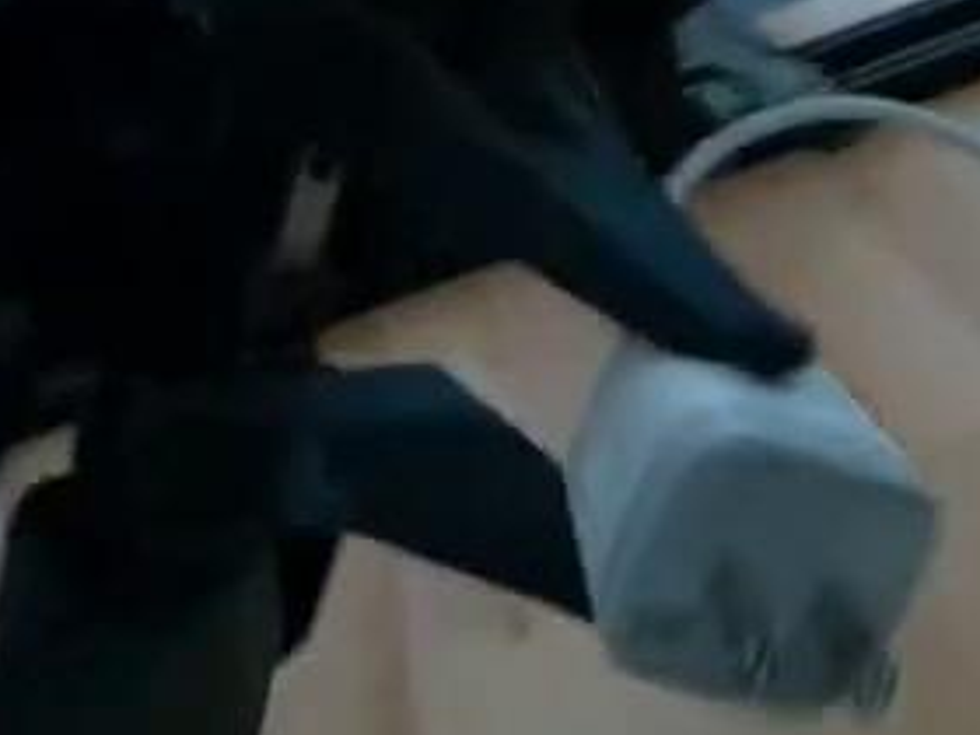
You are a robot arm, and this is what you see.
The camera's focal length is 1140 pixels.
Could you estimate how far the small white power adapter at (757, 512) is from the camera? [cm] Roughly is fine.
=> 11
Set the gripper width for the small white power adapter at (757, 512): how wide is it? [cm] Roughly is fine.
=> 4
